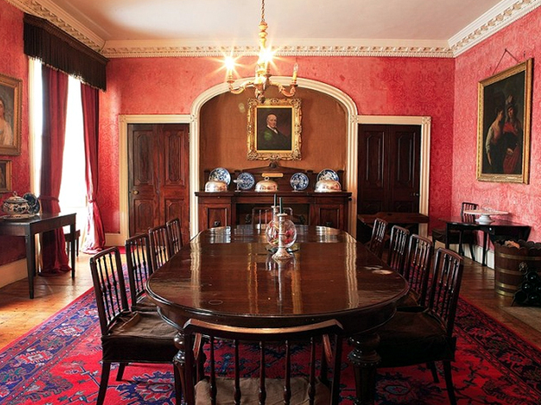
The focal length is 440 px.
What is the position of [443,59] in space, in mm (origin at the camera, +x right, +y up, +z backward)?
(2877, 2376, -7296)

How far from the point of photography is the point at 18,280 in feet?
17.2

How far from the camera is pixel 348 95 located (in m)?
7.36

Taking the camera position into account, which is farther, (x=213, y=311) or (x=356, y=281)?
(x=356, y=281)

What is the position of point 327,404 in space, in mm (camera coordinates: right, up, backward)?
(212, -756, -1644)

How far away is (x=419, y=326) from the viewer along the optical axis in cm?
237

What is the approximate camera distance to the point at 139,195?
7629 mm

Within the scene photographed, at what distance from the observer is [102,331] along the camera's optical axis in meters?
2.30

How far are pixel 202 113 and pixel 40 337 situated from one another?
5088mm

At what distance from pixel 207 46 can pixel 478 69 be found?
13.9 feet

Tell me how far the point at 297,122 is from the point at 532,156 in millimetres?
3711

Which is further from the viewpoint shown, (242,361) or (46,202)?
(46,202)

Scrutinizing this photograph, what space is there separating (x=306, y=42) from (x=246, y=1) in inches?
73.7

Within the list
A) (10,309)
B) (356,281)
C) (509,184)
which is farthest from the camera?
(509,184)

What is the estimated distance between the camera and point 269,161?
7.75m

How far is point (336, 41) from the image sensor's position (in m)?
7.14

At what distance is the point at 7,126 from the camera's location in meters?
4.96

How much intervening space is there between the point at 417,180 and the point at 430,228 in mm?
860

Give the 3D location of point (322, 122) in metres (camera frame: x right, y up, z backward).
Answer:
(0.91, 1.41, -7.78)

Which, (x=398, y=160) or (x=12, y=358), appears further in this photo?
(x=398, y=160)

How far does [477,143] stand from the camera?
21.2ft

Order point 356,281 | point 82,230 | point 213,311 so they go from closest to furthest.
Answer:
point 213,311
point 356,281
point 82,230

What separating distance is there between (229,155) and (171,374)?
17.5ft
